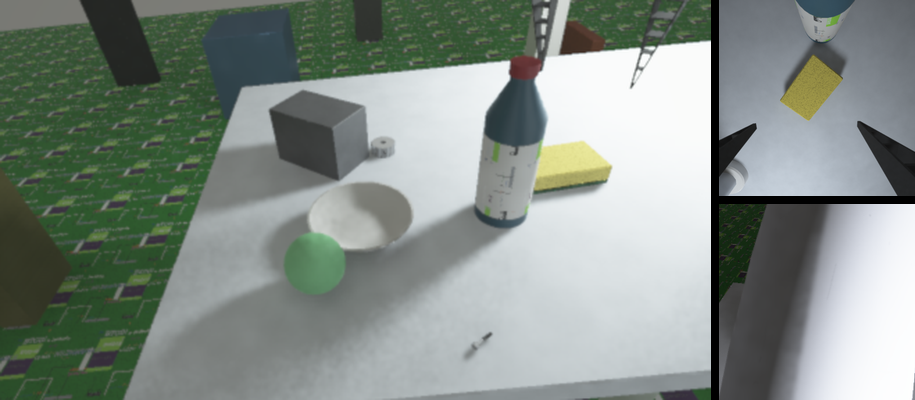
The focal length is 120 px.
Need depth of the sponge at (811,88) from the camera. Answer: ~21.9 centimeters
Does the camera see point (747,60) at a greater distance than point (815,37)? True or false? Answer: true
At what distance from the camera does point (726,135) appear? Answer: ~27.8 centimeters
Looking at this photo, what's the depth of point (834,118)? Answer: ~26.5 centimeters
